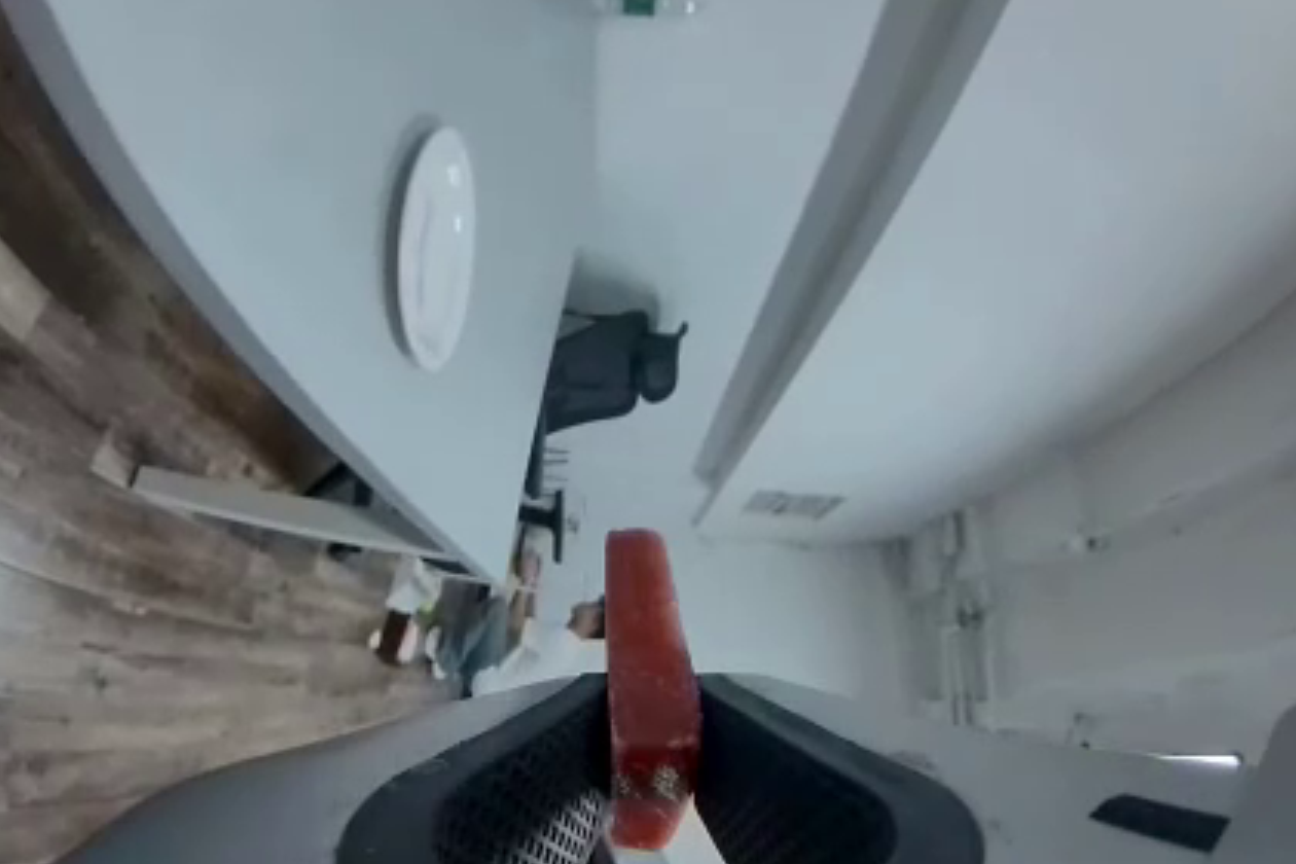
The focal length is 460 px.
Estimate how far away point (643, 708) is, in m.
0.093
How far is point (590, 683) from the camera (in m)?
0.098
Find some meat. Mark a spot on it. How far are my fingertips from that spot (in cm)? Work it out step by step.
Where the fingertips would meet: at (671, 664), depth ~ 11.0 cm
Meat: at (649, 671), depth ~ 9.9 cm
Forward = object depth - fingertip depth = 9.9 - 11.0 = -1.1 cm
Right of the fingertips ~ -0.6 cm
Down from the fingertips ~ -0.4 cm
Distance = sqrt(forward**2 + right**2 + down**2) = sqrt((-1.1)**2 + (-0.6)**2 + (-0.4)**2) = 1.3 cm
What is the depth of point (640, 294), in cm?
148.9
